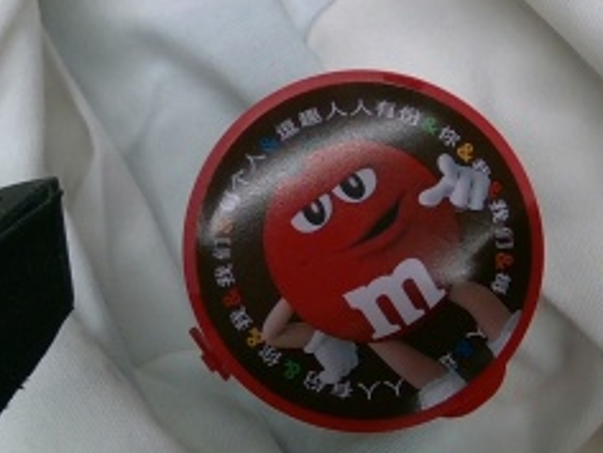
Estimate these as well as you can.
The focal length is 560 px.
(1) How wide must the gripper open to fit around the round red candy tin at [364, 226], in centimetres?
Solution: About 6.3 cm.
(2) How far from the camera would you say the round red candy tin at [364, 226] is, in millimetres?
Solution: Maybe 97 mm.
